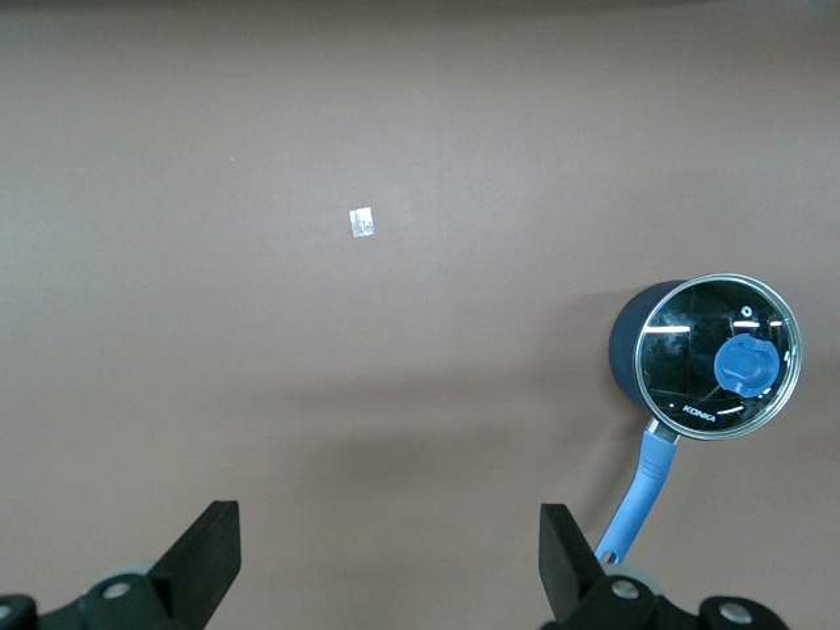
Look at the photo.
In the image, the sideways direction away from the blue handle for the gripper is left.
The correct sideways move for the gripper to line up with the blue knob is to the right.
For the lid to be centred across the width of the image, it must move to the left.
